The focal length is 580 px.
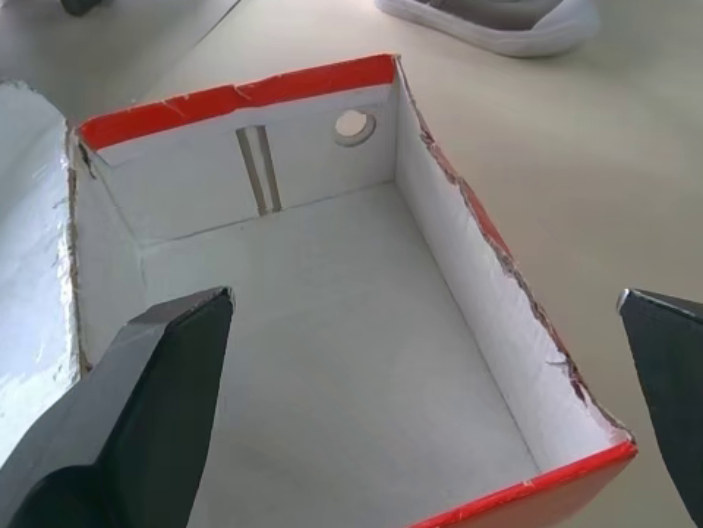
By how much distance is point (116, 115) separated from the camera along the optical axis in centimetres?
23.9

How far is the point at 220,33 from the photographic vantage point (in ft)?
1.340

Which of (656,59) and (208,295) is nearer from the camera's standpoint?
(208,295)

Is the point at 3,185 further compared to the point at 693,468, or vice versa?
the point at 3,185

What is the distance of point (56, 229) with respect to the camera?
0.198 meters

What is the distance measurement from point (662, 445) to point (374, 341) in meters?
0.173

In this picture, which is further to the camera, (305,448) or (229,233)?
(229,233)

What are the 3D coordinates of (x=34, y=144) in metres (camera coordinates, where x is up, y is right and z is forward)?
(0.046, -0.122, 0.229)

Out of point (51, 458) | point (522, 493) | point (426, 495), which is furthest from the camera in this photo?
point (426, 495)

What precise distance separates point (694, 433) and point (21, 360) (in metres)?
0.181

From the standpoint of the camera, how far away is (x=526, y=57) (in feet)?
1.241

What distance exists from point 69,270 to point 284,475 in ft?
0.358

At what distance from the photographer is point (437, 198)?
9.46 inches

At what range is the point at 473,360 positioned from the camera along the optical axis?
24.8 centimetres

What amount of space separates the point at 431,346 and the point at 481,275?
5.1 centimetres

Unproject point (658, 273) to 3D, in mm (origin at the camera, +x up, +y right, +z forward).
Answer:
(-5, 148, 271)

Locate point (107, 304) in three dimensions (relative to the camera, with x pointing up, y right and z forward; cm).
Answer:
(-1.4, -8.6, 20.9)

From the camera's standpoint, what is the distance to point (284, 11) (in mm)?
421

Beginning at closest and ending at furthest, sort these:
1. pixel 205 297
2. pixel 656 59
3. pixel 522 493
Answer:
1. pixel 205 297
2. pixel 522 493
3. pixel 656 59

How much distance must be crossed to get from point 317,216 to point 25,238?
13.3cm

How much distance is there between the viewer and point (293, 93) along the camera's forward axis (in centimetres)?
25.5

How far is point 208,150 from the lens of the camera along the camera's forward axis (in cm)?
26.3
